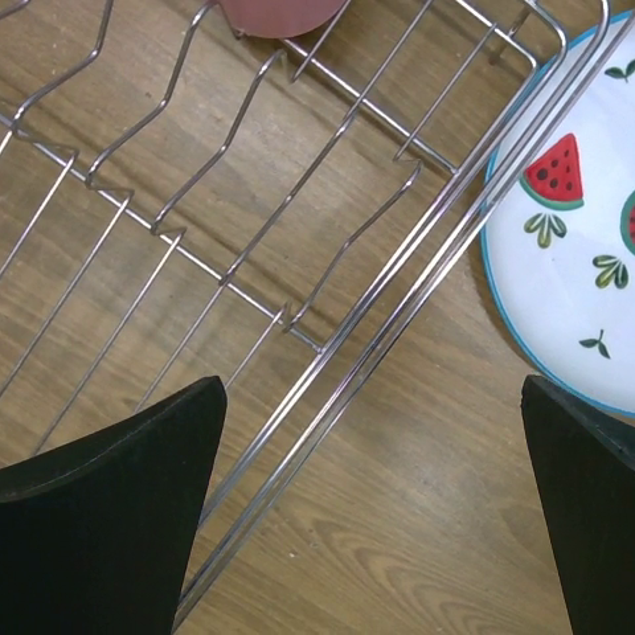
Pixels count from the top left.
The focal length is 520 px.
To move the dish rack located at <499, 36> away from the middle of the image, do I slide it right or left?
Right

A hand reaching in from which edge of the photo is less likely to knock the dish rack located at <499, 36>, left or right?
Left

